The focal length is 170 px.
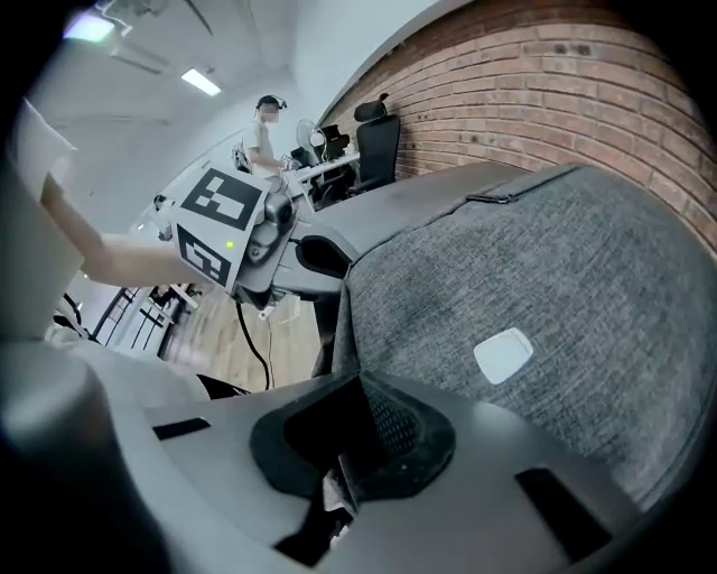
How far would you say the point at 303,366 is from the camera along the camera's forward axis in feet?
3.323

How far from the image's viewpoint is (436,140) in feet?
2.343

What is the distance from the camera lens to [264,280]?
132 millimetres

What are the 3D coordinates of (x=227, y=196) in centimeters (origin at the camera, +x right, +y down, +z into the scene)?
(-10.2, -7.0, 10.0)

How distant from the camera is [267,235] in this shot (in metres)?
0.134

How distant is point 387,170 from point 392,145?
0.579 ft

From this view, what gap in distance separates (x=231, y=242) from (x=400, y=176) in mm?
1515

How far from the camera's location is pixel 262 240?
0.429 ft

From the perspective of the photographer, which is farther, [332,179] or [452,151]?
[332,179]

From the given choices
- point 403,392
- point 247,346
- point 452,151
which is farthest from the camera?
point 247,346

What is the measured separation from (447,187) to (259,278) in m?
0.479

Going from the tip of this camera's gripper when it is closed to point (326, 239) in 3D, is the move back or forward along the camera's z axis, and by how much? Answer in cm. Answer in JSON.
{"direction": "forward", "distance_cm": 7.3}

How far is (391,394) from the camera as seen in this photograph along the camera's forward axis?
0.261ft

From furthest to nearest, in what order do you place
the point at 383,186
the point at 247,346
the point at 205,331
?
the point at 205,331
the point at 247,346
the point at 383,186

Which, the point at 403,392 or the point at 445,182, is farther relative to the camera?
the point at 445,182

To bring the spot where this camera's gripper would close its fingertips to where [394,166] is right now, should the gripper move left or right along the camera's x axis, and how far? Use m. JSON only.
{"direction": "right", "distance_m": 0.228}

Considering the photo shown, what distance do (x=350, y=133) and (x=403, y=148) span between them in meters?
1.093

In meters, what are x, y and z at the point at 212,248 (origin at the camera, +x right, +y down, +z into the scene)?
(-0.101, -0.028, 0.092)

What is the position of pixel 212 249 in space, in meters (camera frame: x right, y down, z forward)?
(-0.102, -0.027, 0.092)

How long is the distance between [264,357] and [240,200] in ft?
4.361

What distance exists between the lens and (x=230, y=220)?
10.0cm

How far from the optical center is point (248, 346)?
4.004ft

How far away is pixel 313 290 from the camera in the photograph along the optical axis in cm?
15.5

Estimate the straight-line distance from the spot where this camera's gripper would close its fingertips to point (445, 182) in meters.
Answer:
0.541

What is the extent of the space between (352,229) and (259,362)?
126.2 cm

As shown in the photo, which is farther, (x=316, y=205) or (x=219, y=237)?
(x=316, y=205)

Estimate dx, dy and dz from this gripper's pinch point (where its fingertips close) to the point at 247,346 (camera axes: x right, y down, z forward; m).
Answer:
(-0.950, 0.435, 1.117)
